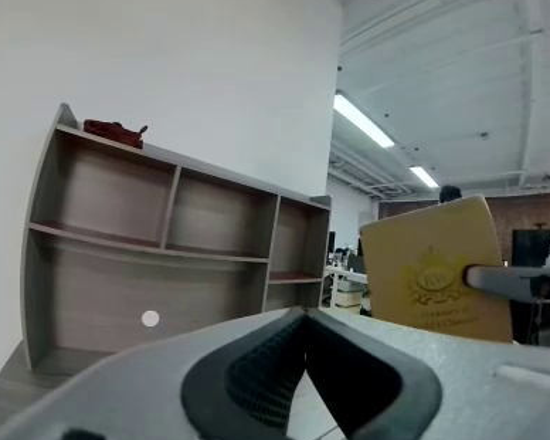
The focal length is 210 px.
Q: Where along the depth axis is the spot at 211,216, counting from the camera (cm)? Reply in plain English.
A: Approximately 69 cm.
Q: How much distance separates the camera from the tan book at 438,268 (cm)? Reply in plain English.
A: Roughly 20 cm from the viewpoint.
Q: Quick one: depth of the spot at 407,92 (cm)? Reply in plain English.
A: I'd say 189 cm.
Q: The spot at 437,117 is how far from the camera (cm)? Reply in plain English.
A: I'd estimate 209 cm.
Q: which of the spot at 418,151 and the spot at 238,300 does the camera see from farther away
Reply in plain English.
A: It's the spot at 418,151.
